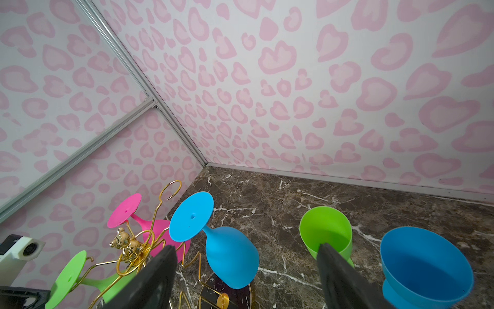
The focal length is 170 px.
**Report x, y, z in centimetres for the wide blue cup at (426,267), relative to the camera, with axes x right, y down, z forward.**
(27.2, 15.8, 25.9)

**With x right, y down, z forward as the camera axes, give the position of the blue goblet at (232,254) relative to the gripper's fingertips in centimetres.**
(-2.1, 10.4, 19.3)

